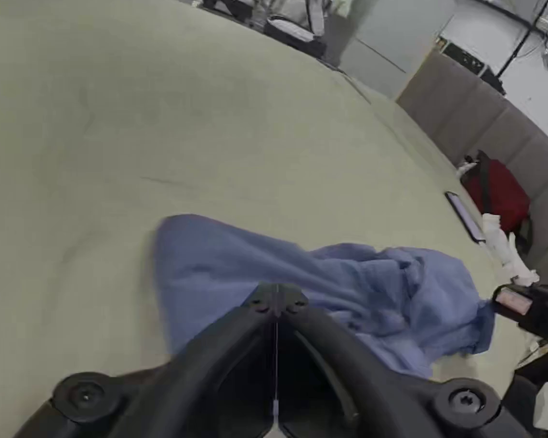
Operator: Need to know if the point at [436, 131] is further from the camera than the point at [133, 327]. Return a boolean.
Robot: True
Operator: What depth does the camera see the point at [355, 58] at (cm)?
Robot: 274.8
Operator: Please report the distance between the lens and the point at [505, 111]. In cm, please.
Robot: 71.5
